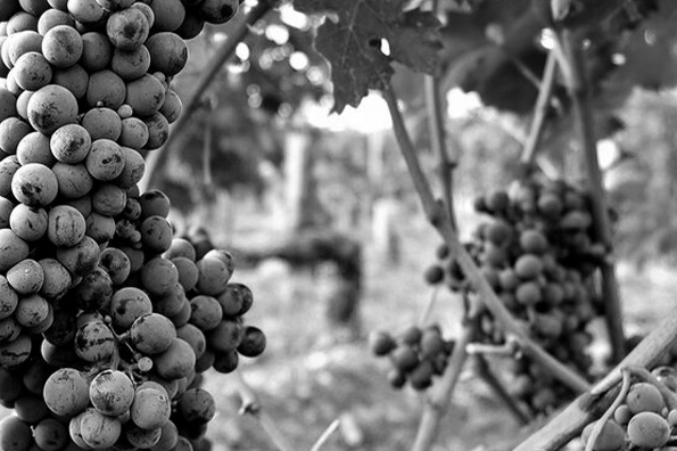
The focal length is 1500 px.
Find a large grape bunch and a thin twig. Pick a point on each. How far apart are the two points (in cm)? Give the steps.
Large grape bunch: at (536, 277), depth ≈ 77.5 cm
Thin twig: at (594, 182), depth ≈ 82.3 cm
Gap in the image plane ≈ 6.4 cm
Depth gap = 82.3 − 77.5 = 4.8 cm
Straight-line distance = √(gap in the image plane² + depth gap²) = √(6.4² + 4.8²) = 8.0 cm
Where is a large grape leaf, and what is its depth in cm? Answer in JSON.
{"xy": [361, 13], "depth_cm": 66.4}
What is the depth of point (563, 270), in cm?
80.3
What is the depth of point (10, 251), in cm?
52.3
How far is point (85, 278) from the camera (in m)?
0.54
